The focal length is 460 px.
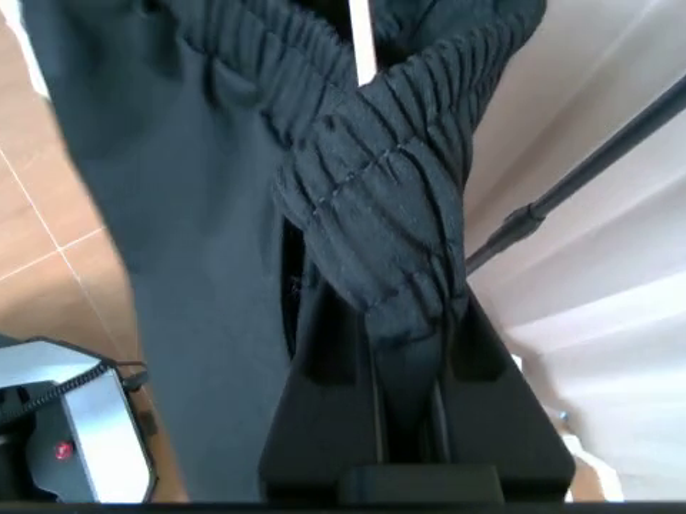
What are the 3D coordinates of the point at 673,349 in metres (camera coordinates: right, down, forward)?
(0.575, 0.160, 0.787)

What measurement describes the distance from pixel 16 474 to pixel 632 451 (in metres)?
1.237

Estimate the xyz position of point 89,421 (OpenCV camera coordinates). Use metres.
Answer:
(-0.473, 0.308, 0.864)

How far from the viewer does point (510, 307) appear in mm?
1136

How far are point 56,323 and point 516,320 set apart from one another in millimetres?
1136

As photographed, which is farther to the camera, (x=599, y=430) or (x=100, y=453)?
(x=599, y=430)

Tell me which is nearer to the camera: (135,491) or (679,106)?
(679,106)

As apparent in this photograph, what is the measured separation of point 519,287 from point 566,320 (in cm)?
13.2

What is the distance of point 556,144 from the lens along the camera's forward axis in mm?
801

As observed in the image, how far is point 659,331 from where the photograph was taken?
2.623ft

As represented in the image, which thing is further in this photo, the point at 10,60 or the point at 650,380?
the point at 10,60

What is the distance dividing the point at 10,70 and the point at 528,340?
5.431 ft

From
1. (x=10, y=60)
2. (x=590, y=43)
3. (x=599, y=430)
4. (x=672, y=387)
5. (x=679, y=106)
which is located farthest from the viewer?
(x=10, y=60)

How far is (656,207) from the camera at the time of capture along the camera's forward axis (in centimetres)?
71.0

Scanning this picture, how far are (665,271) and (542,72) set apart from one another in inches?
15.03

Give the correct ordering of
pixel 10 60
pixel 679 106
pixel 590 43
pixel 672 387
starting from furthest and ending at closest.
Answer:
pixel 10 60 > pixel 672 387 > pixel 590 43 > pixel 679 106

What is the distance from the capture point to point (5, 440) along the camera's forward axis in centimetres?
86.2

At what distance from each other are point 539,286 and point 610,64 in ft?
1.651

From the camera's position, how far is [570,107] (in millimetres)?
745

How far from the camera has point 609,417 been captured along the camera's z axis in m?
0.999

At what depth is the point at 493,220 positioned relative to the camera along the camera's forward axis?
1038 mm

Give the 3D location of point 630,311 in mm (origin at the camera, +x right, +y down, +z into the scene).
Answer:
(526, 100, 831)

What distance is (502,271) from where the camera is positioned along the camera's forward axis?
43.76 inches
